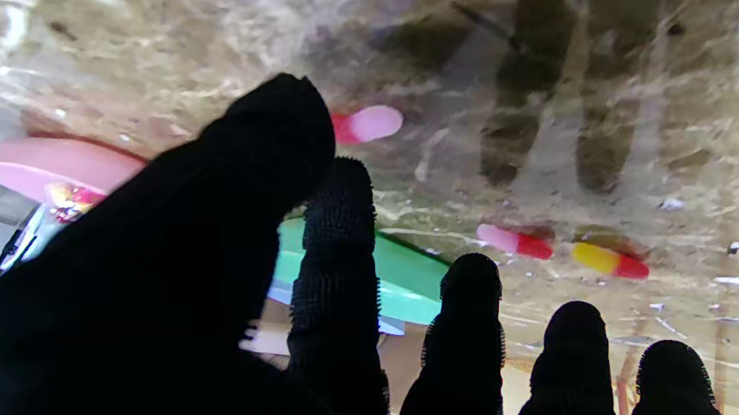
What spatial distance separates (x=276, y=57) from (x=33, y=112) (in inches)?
6.65

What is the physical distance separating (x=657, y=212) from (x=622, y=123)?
47mm

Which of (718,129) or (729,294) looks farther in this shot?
(729,294)

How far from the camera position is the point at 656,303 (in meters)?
0.22

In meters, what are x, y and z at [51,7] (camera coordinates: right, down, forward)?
(-0.088, -0.056, 0.139)

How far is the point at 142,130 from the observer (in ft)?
0.69

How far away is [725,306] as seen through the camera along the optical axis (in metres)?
0.19

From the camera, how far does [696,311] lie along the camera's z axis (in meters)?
0.21

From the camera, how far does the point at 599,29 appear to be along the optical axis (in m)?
0.08

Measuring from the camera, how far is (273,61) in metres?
0.13

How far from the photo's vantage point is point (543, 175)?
138 millimetres

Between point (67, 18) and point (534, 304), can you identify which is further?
point (534, 304)

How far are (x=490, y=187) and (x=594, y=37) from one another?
0.08 metres

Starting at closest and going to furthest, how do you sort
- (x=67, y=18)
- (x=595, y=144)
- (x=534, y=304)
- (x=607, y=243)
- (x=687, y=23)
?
(x=687, y=23), (x=595, y=144), (x=67, y=18), (x=607, y=243), (x=534, y=304)

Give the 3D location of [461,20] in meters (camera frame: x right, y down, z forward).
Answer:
(0.018, -0.037, 0.092)

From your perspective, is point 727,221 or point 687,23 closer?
point 687,23

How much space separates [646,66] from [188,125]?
0.16 meters

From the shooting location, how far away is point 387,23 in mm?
100

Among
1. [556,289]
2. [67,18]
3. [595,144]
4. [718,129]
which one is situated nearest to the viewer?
[718,129]

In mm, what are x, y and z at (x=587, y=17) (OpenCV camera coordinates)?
(40, -34, 81)

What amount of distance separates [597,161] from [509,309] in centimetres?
21.8

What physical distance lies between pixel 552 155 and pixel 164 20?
10.9 centimetres

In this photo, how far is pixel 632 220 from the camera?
0.15 m
